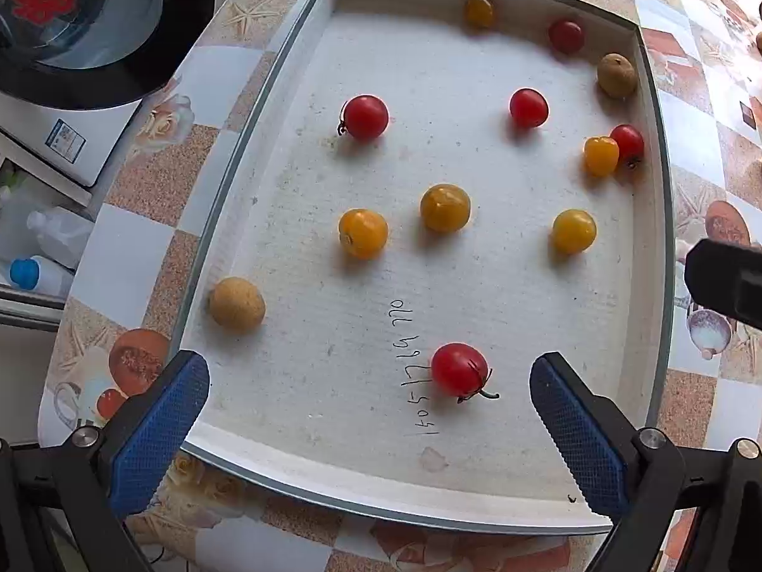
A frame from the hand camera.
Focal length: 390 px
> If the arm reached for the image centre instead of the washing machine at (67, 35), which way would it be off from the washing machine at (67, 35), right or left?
right
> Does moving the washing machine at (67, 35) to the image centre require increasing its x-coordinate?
yes
